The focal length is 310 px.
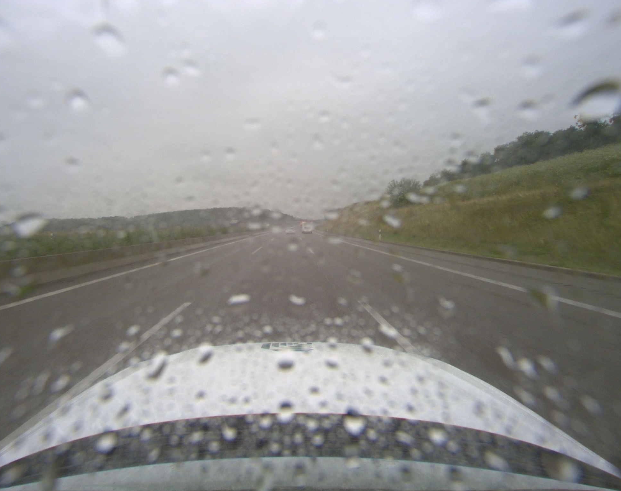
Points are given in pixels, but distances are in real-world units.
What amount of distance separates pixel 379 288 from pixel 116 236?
40.6 ft

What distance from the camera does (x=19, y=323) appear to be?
4692 millimetres

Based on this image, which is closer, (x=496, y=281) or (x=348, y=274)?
(x=496, y=281)

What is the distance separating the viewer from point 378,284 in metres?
8.16

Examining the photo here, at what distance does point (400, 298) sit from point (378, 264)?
18.9 ft

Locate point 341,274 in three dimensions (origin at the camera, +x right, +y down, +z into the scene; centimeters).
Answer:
(90, 88, 988)

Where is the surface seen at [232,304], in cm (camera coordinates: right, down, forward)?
(-157, 114, 609)

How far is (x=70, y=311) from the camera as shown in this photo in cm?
556

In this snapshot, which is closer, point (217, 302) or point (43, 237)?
point (217, 302)

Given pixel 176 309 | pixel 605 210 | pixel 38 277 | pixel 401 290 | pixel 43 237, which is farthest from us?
pixel 605 210

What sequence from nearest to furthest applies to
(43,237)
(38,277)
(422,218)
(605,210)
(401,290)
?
(401,290) → (38,277) → (43,237) → (605,210) → (422,218)

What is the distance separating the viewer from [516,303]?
622cm

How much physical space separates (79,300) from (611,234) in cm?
1788

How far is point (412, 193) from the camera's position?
54.3m

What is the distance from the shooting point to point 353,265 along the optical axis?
12.1m

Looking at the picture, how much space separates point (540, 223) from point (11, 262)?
22.1m

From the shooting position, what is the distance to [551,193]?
19.6m

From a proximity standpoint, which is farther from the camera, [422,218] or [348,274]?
[422,218]

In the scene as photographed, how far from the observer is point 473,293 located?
7196mm

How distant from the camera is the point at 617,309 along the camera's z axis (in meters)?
5.82

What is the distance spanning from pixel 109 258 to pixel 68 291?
4.60 meters

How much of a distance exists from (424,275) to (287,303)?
5.15 metres

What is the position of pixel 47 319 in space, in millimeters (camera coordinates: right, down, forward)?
(-4542, 1259, 5025)
